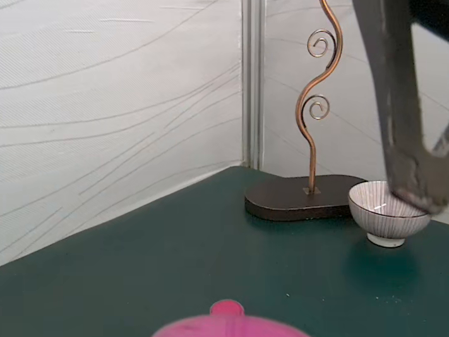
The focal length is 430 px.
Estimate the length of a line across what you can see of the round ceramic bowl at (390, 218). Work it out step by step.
True size ≈ 10.4 cm
Opposite edges: (349, 189), (410, 235)
Apparent size = √((410 - 349)² + (235 - 189)²) = 76 px
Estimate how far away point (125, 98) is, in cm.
63.0
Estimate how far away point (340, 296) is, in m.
0.48
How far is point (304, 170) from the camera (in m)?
0.82
